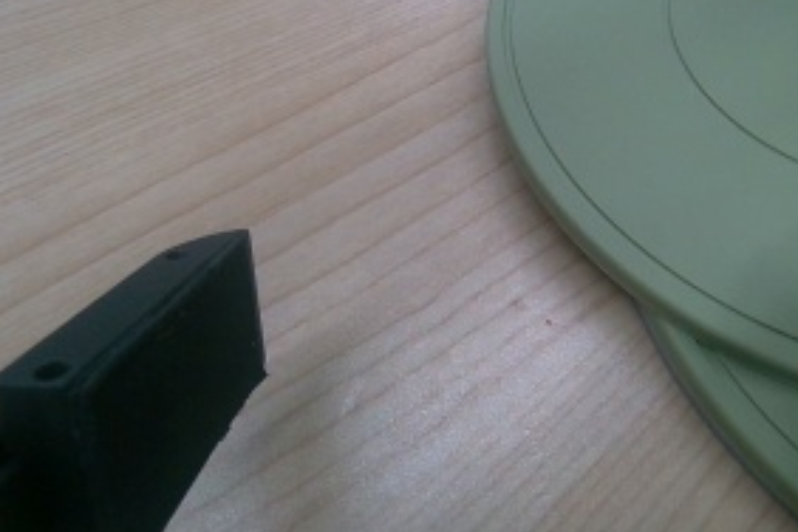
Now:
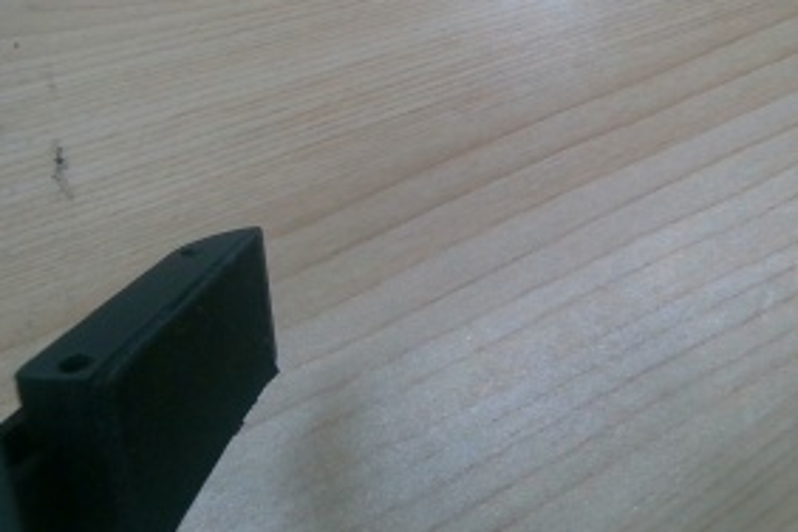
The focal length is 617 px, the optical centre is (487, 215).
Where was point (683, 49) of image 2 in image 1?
[324, 84]
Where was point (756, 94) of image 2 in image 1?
[400, 130]
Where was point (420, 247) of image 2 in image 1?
out of view
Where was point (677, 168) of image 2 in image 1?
[286, 237]
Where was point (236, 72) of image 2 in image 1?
out of view
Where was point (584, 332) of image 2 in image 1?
hidden
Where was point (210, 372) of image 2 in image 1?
on the gripper
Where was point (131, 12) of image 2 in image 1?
out of view
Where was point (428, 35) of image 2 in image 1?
[20, 104]
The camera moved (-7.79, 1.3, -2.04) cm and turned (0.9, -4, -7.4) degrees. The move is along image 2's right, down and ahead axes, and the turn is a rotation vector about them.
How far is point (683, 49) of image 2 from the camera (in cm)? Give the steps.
Match in image 1: (324, 84)
Lens distortion: small
With the camera's turn undone = (324, 84) rotated by (-0.9, 4, 7.4) degrees = (387, 79)
Parallax in x = 387 - 683 = -296 px
Pixels from centre = 387 - 487 = -100 px
Depth = (focal length · move right - pixels from centre · move ahead) / parallax = (617 · (-7.79) - (-100) · (-2.04)) / (-296) = (-4806.43 - 204) / (-296) = -5010.43 / (-296) = 16.9 cm
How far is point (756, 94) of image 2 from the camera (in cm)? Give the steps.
Match in image 1: (400, 130)
Lens distortion: small
With the camera's turn undone = (400, 130) rotated by (-0.9, 4, 7.4) degrees = (455, 133)
Parallax in x = 455 - 756 = -301 px
Pixels from centre = 455 - 487 = -32 px
Depth = (focal length · move right - pixels from centre · move ahead) / parallax = (617 · (-7.79) - (-32) · (-2.04)) / (-301) = (-4806.43 - 65.28) / (-301) = -4871.71 / (-301) = 16.2 cm
